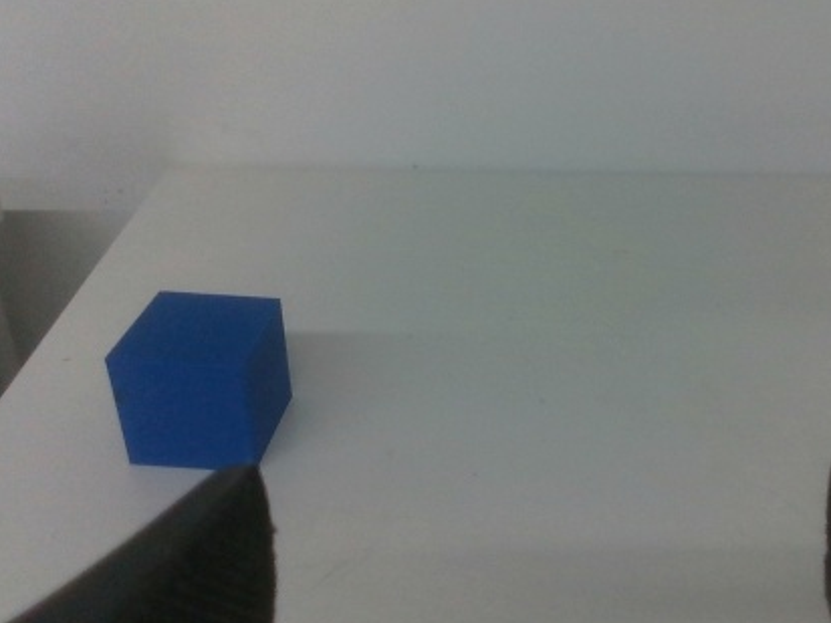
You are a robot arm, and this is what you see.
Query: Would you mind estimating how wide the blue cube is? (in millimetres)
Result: 69 millimeters.
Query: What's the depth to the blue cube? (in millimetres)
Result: 342 millimeters.
